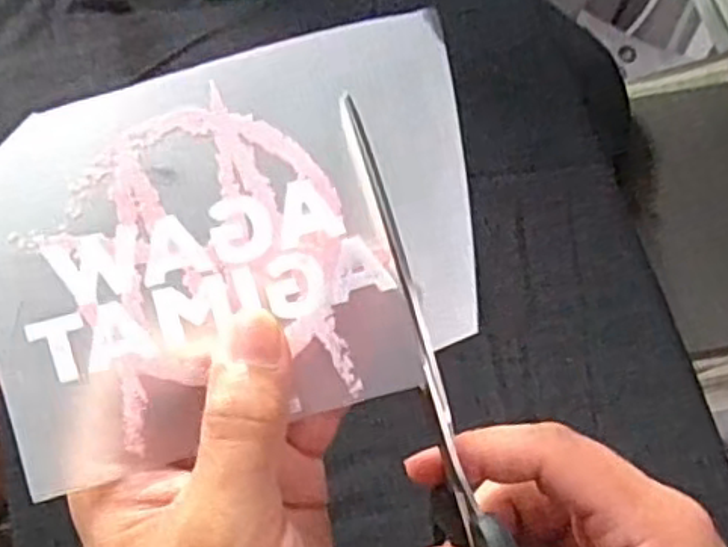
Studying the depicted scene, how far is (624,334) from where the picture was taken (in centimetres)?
50.7

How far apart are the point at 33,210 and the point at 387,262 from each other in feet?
0.312

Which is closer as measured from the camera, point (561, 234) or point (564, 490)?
point (564, 490)

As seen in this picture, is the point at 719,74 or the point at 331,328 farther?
the point at 719,74

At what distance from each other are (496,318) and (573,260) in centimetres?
6.5

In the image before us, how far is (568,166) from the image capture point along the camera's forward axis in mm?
560

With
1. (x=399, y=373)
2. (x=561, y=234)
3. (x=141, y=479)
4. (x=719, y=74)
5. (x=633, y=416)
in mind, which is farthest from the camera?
(x=719, y=74)

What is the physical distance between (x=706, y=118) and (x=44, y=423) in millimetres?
715

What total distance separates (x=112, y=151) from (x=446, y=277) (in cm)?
10.2

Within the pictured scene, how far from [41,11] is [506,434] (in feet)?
1.781

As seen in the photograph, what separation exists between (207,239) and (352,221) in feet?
0.131

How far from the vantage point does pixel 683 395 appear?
0.493 meters

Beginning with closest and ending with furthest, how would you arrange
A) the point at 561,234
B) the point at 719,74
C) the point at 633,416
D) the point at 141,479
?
1. the point at 141,479
2. the point at 633,416
3. the point at 561,234
4. the point at 719,74

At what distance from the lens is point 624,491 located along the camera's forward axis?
23.8cm

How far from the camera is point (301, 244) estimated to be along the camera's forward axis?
229mm

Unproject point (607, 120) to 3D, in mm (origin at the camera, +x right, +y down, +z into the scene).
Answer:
(167, -104, 603)

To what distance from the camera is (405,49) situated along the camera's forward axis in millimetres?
237

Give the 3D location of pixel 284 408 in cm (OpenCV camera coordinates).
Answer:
(-2.0, 3.5, 21.2)

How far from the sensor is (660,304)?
1.717 feet

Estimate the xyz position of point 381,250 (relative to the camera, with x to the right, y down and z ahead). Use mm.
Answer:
(5, -6, 234)

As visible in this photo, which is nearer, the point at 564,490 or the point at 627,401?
the point at 564,490

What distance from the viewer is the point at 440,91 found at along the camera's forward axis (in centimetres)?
24.1

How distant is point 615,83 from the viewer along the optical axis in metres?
0.627
